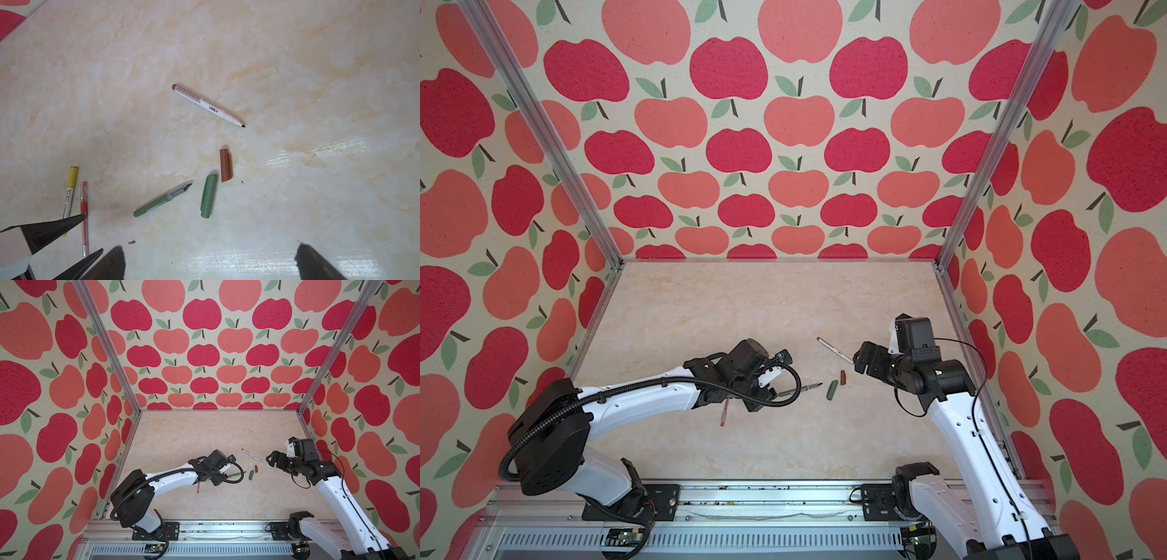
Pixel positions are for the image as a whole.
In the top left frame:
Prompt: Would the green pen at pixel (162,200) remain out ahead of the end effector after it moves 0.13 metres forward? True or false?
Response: true

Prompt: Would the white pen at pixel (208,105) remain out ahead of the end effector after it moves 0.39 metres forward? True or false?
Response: false

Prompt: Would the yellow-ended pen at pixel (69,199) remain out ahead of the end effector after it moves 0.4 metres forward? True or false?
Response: false

